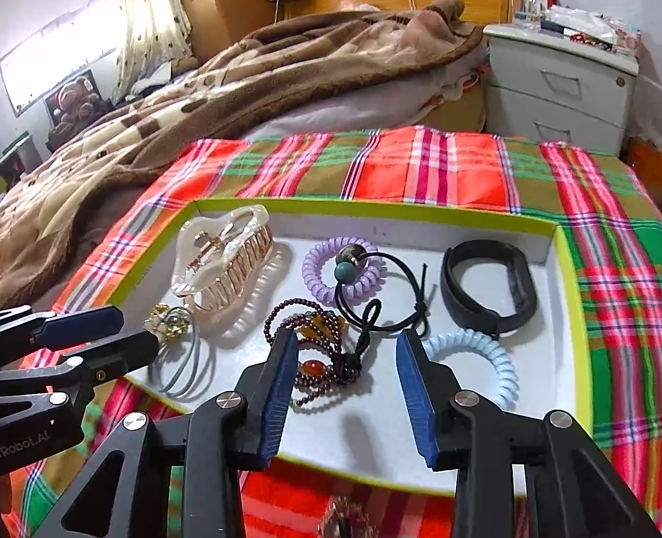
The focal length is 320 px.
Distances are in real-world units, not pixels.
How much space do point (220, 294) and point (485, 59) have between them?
2.985 ft

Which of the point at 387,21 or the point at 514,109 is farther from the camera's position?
the point at 387,21

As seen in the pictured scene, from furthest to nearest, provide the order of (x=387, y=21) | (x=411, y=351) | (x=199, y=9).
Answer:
1. (x=199, y=9)
2. (x=387, y=21)
3. (x=411, y=351)

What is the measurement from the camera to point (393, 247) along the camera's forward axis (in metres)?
0.211

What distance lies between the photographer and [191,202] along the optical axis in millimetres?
251

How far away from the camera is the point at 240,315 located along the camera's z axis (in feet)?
0.646

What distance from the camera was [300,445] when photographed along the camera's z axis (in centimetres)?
13.7

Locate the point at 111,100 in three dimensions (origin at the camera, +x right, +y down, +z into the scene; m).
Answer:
(-1.596, -1.184, 1.672)

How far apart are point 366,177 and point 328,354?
0.165m

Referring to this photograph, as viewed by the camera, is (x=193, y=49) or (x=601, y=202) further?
(x=193, y=49)

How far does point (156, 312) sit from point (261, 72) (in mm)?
934

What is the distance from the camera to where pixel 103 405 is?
0.548 feet

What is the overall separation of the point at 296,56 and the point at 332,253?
932 millimetres

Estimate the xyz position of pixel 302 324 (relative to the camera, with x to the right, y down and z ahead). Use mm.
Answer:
(-16, 31, 175)

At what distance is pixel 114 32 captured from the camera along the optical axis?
1464 mm

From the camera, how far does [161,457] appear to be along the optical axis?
0.065 meters

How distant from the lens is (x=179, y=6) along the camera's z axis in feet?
5.225

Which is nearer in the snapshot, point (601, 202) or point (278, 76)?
point (601, 202)

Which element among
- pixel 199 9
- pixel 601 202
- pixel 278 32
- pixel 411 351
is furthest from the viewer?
pixel 199 9

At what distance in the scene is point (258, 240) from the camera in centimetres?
21.0

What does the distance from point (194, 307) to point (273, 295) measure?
51 millimetres

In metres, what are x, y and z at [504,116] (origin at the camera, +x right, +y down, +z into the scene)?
(0.460, -0.404, 0.694)

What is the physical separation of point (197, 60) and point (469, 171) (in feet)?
8.050
